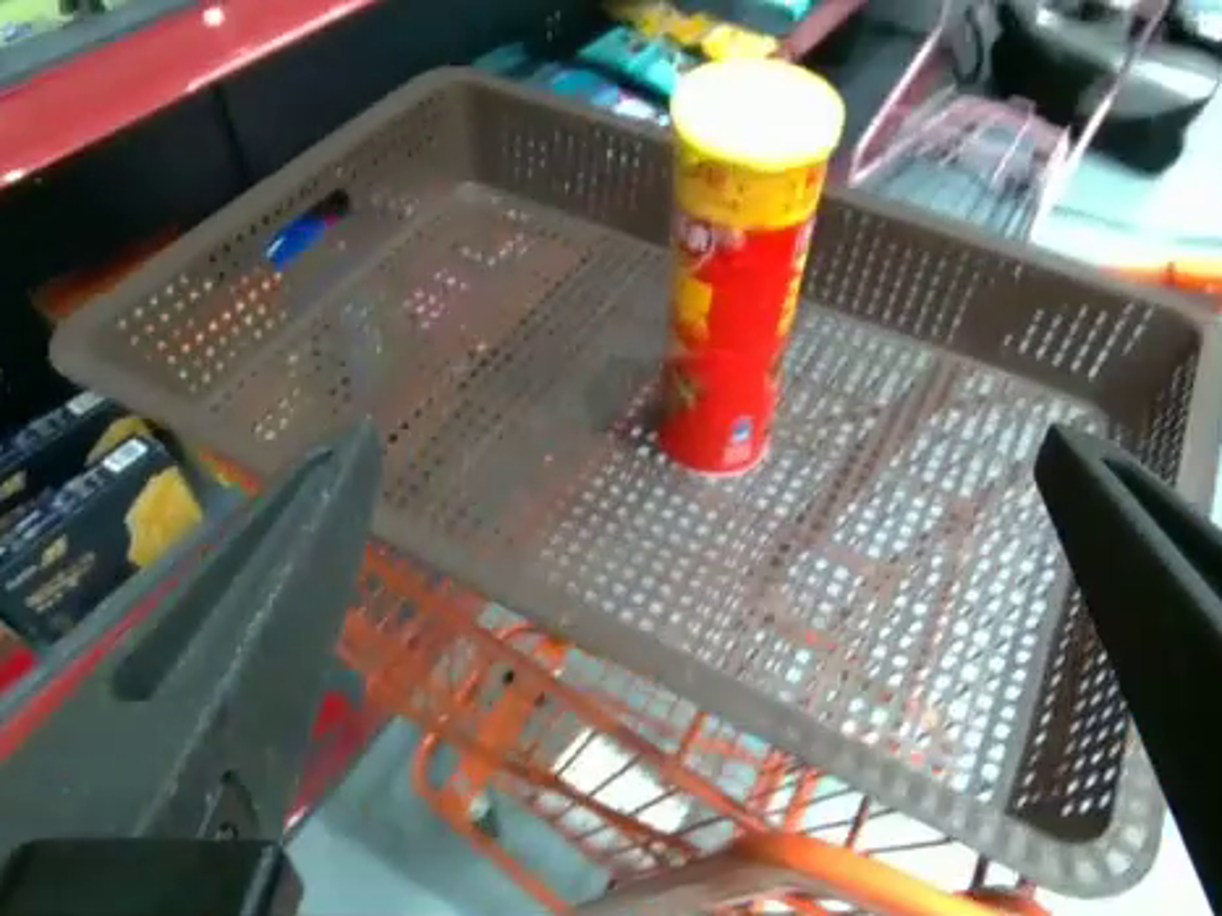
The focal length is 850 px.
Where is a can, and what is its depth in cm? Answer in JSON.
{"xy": [754, 108], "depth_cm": 34.0}
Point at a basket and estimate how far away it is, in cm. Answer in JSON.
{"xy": [836, 592], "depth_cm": 44.2}
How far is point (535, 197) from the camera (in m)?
0.616
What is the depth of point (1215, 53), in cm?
190.2
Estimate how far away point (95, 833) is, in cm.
6.3
